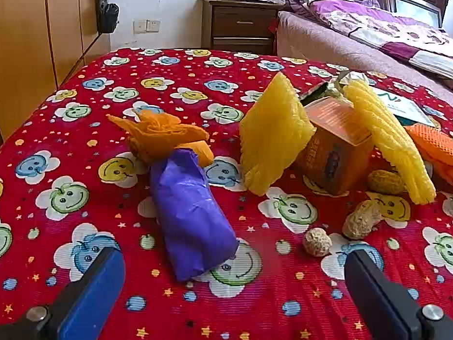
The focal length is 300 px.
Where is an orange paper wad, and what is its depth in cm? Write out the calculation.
Position in the image: (162, 134)
Opposite edges: (159, 159), (161, 112)
Size in the image = √((161 − 159)² + (159 − 112)²) = 47 px
Actual size ≈ 2.7 cm
Distance from the camera = focal length × actual size ÷ size in the image = 300 × 2.7 ÷ 47 = 17.2 cm
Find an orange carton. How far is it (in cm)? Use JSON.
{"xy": [337, 149], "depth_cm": 18.0}
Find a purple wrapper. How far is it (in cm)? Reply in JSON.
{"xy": [191, 217], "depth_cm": 14.3}
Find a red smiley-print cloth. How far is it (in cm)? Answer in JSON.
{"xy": [220, 334], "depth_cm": 11.6}
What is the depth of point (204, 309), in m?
0.13
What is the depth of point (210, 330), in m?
0.12
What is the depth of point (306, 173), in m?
0.21
